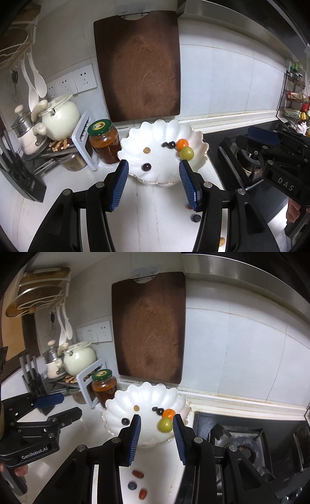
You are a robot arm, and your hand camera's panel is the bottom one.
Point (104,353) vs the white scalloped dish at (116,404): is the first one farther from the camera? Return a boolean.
true
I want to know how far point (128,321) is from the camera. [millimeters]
Around 369 mm.
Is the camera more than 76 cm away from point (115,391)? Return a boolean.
false
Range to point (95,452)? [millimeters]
Looks like 66 mm.
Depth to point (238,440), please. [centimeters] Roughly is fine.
Looks like 25 cm.
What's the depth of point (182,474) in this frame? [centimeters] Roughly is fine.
Estimated at 24 cm.
